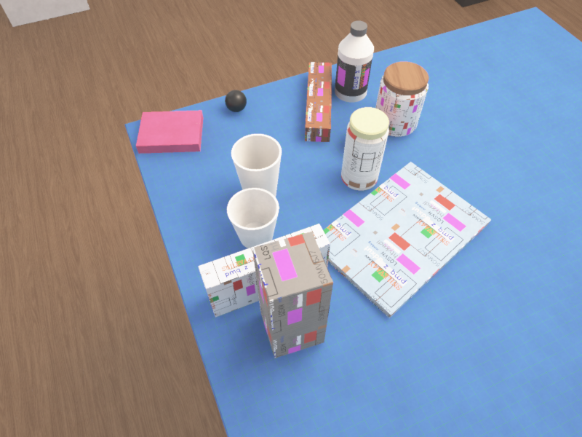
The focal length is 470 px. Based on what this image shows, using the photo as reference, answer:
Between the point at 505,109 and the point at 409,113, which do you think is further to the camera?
the point at 505,109

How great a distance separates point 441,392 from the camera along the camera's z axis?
0.632 meters

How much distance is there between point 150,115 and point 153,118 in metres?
0.011

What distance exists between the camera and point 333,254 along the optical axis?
74.0 cm

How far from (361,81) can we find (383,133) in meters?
0.240

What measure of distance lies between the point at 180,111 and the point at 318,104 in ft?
0.879

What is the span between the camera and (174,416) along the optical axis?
1.420 meters

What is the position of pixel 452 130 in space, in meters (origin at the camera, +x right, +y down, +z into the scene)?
(0.312, -0.171, 0.914)

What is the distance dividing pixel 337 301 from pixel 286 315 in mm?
176

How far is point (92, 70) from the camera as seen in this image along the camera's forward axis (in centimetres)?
234.9

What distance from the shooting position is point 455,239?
0.755 metres

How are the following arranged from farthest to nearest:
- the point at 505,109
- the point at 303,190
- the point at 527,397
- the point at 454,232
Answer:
the point at 505,109
the point at 303,190
the point at 454,232
the point at 527,397

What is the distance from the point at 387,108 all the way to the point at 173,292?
1093 mm

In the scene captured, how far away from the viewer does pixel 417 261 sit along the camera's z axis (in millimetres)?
733

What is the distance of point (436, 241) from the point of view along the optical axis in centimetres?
75.4

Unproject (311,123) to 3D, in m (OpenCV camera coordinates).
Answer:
(0.038, -0.176, 0.874)

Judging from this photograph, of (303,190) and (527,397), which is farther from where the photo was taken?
(303,190)

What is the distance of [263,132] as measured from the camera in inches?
35.90

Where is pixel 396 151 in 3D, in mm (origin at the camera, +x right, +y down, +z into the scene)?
(197, -126, 883)

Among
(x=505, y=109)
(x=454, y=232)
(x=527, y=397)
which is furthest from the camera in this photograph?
(x=505, y=109)

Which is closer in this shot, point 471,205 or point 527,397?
point 527,397

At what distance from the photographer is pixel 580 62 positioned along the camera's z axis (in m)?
1.031

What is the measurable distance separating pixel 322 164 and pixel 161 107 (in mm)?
1542
